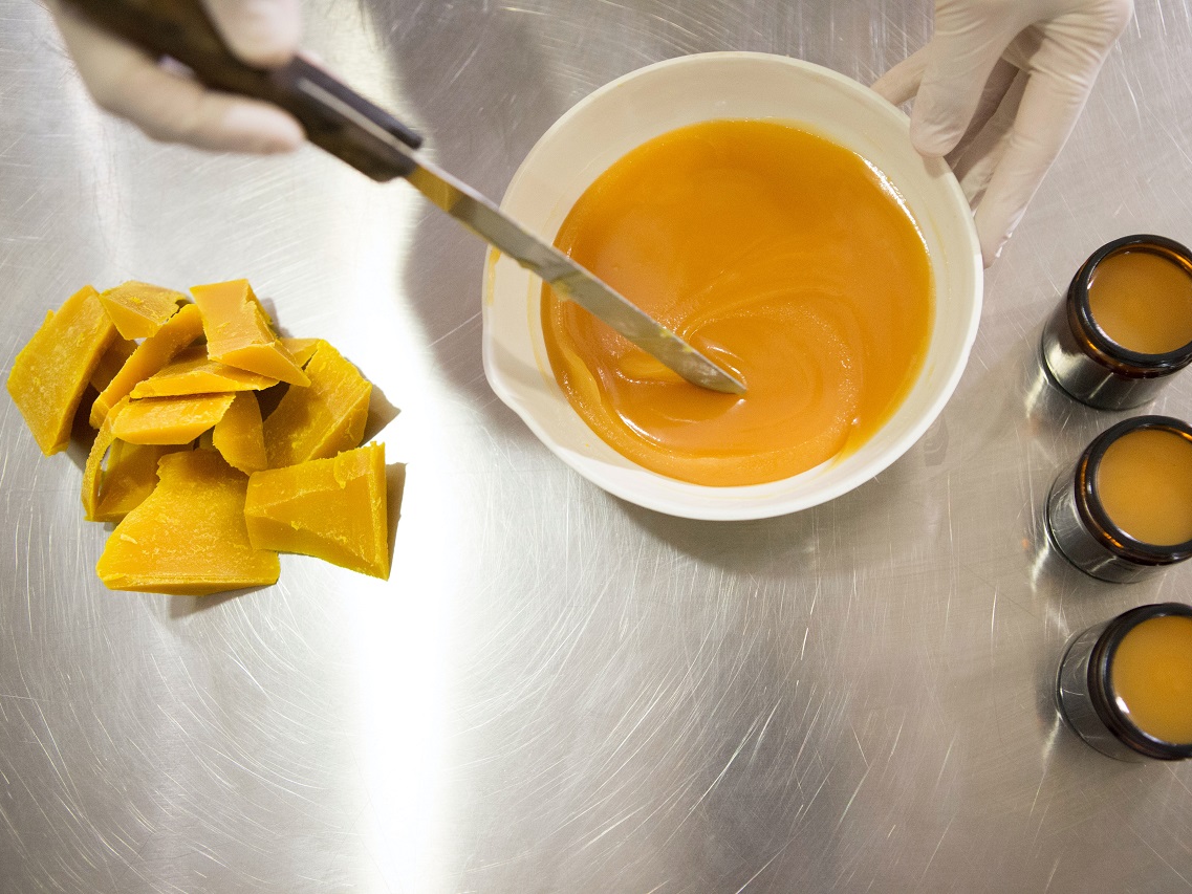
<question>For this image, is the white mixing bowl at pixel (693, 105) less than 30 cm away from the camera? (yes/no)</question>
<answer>no</answer>
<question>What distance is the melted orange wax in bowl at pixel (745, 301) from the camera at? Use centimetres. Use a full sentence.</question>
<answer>In camera coordinates, the melted orange wax in bowl at pixel (745, 301) has a depth of 43.3 cm.</answer>
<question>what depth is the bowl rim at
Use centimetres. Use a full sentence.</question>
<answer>In this image, the depth of the bowl rim is roughly 41.1 cm.</answer>
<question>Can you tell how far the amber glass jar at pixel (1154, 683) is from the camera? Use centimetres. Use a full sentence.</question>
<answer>From where the picture was taken, the amber glass jar at pixel (1154, 683) is about 40.1 cm away.</answer>
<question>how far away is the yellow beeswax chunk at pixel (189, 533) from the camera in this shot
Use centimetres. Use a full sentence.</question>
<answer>In camera coordinates, the yellow beeswax chunk at pixel (189, 533) has a depth of 44.5 cm.</answer>
